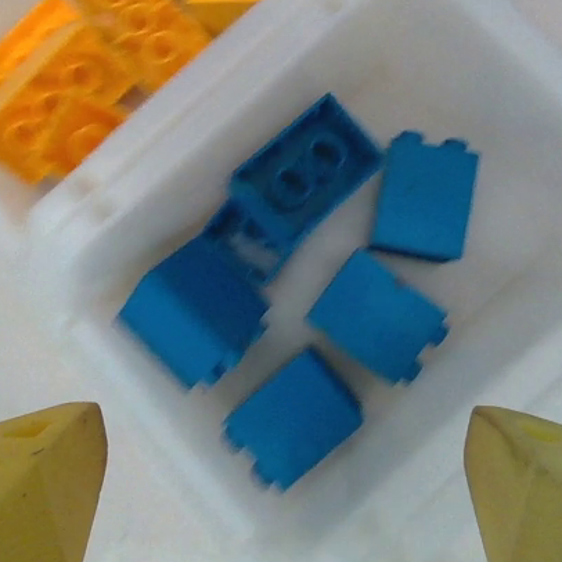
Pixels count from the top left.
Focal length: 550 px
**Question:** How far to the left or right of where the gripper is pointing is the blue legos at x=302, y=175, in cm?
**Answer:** Right: 0.6 centimeters

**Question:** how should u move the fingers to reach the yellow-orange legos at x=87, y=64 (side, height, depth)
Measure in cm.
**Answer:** Left: 7.8 centimeters, up: 3.7 centimeters, forward: 15.2 centimeters

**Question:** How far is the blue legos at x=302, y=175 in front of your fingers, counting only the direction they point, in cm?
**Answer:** Approx. 10.6 centimeters

